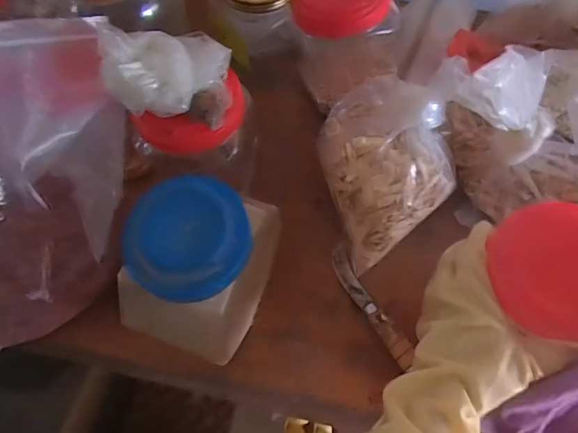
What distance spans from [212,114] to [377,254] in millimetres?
251

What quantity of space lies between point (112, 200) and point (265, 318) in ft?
0.695

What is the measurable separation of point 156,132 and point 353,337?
12.10 inches

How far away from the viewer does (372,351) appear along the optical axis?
48.3cm

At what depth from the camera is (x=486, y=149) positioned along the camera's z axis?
0.508m

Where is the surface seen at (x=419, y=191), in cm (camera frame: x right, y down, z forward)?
(14.2, -2.7, 46.6)

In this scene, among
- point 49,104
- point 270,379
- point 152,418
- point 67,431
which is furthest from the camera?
point 152,418

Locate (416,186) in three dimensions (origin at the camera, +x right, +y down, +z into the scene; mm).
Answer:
(137, -32, 461)

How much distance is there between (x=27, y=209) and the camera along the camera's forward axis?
38.0 cm

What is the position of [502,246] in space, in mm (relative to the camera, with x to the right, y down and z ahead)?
(183, 25, 367)

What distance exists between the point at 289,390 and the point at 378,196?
0.236m

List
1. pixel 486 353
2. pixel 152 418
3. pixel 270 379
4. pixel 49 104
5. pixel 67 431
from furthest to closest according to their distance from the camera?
pixel 152 418 > pixel 67 431 > pixel 270 379 > pixel 49 104 > pixel 486 353

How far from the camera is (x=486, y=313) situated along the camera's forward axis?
351 millimetres

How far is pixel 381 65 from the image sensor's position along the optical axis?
22.94 inches

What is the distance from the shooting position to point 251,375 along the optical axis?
0.473 metres

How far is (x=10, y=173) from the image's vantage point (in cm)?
35.8

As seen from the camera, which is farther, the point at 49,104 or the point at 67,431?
the point at 67,431

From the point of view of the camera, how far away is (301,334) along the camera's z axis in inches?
19.47

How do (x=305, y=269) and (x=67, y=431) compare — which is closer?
(x=305, y=269)

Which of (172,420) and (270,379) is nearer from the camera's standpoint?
(270,379)

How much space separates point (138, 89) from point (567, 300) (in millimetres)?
399

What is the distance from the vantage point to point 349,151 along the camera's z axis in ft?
1.637

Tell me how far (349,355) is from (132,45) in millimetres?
384
